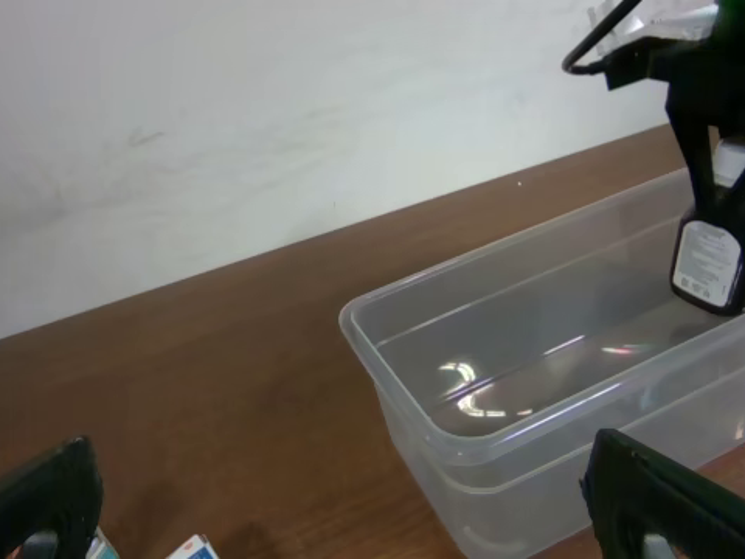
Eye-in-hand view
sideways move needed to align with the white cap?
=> Right: 20.9 cm.
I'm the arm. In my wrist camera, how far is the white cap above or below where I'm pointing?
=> Up: 1.6 cm.
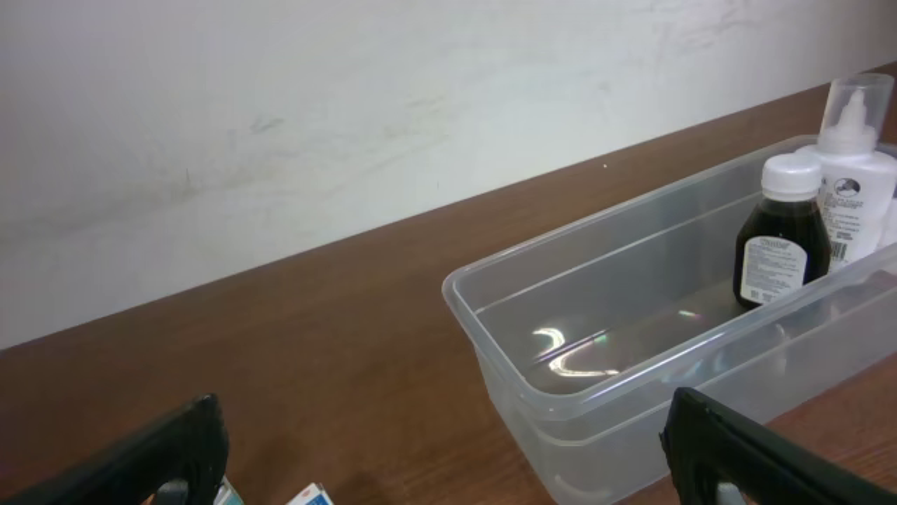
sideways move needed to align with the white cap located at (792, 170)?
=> Right: 21.1 cm.
